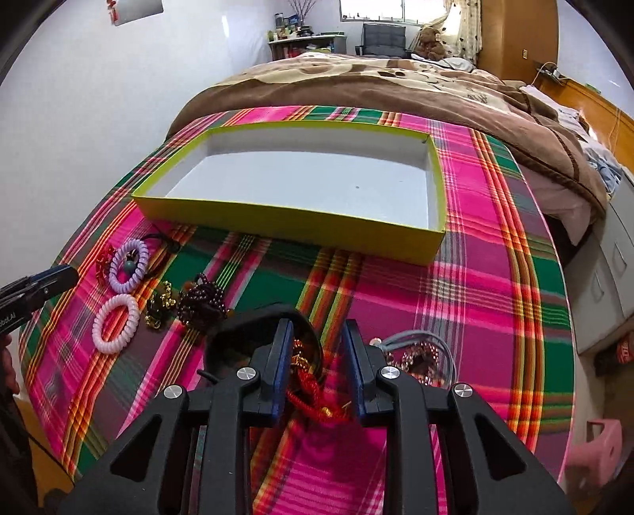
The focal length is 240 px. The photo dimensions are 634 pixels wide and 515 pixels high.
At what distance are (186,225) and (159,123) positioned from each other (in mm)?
1580

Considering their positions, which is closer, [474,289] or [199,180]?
[474,289]

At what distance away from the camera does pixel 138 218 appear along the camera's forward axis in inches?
8.74

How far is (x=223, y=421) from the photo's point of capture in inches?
2.16

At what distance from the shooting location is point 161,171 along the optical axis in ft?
0.731

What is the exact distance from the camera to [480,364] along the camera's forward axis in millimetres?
108

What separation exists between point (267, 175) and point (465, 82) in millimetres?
1153

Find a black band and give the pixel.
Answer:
[246, 321]

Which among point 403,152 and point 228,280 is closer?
point 228,280

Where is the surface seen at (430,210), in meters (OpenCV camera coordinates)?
(0.090, -0.044, 0.173)

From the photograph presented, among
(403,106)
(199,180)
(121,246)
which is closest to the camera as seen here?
(121,246)

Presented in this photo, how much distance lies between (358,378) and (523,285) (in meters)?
0.152

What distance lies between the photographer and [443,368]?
0.112 m

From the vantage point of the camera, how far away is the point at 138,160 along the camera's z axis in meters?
1.111

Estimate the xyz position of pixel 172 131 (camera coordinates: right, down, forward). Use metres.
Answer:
(-0.560, -0.531, 0.733)

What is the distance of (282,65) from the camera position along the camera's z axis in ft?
2.746

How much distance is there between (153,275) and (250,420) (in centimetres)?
16.0

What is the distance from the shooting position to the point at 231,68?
1.494 m
